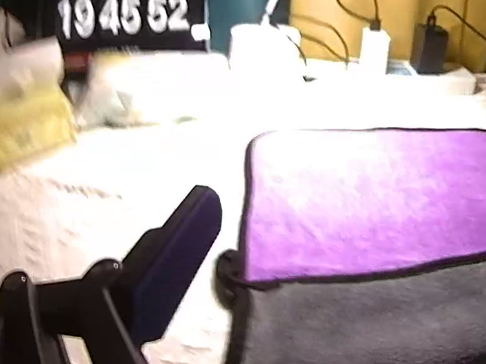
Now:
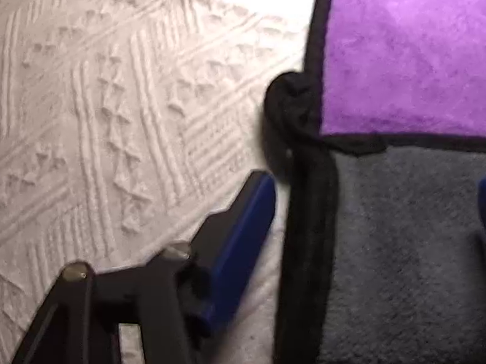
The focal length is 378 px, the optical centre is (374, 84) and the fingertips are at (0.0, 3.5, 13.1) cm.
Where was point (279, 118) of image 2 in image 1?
[222, 274]
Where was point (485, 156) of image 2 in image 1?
[346, 284]
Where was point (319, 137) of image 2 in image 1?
[243, 282]
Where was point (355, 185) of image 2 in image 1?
[262, 304]
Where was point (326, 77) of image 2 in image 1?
[249, 249]
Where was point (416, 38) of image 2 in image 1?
[305, 219]
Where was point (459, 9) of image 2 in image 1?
[339, 192]
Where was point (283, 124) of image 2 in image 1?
[224, 276]
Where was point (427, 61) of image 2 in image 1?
[312, 233]
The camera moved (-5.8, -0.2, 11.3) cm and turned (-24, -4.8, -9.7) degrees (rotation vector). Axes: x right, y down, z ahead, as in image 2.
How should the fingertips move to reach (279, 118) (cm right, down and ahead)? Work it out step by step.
Match in image 1: (222, 274)
Lens distortion: too large to triangulate
Depth by eye ≈ 13.8 cm
Right of the camera = (x − centre x) × depth / focal length = (279 − 374) × 13.8 / 378 = -3.5 cm
Down from the camera = (y − centre y) × depth / focal length = (118 − 84) × 13.8 / 378 = 1.2 cm
From the fingertips = (right, down, depth) − fingertips = (-3.5, 1.2, 13.8) − (0.0, 3.5, 13.1) = (-3.5, -2.3, 0.7) cm
Would the fingertips close on that exact spot? no
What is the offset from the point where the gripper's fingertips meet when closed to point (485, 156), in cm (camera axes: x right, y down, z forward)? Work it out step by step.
Match in image 1: (346, 284)
Lens distortion: too large to triangulate
Depth by eye ≈ 14.9 cm
Right of the camera ≈ 4.6 cm
Down from the camera ≈ 3.0 cm
From the fingertips = (right, down, depth) − fingertips = (4.6, 3.0, 14.9) − (0.0, 3.5, 13.1) = (4.6, -0.5, 1.8) cm
Would the fingertips close on that exact spot? no
